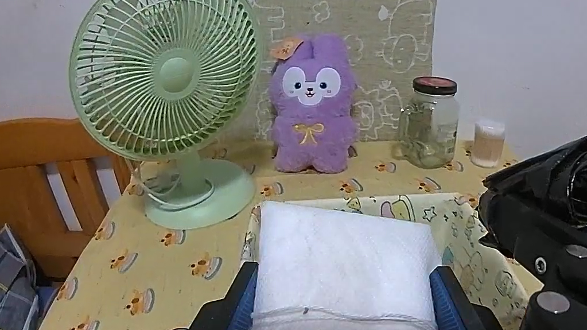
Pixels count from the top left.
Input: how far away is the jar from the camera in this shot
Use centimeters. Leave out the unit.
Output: 53.6
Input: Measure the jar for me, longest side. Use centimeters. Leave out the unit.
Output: 14.9
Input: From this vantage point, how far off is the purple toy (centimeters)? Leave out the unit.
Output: 51.8
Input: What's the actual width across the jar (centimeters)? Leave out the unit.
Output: 9.2
